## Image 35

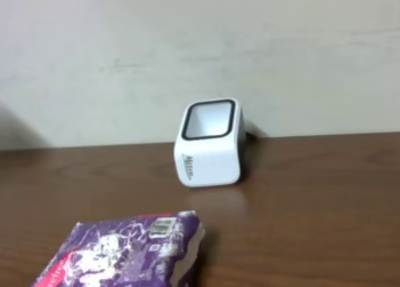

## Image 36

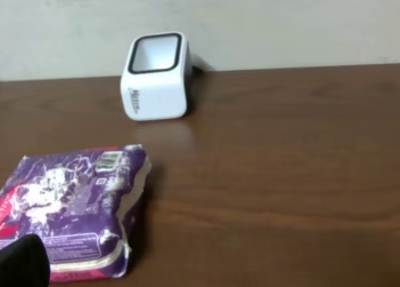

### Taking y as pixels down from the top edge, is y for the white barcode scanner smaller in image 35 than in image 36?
no

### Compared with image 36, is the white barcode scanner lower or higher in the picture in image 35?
lower

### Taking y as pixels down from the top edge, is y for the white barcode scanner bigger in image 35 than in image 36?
yes

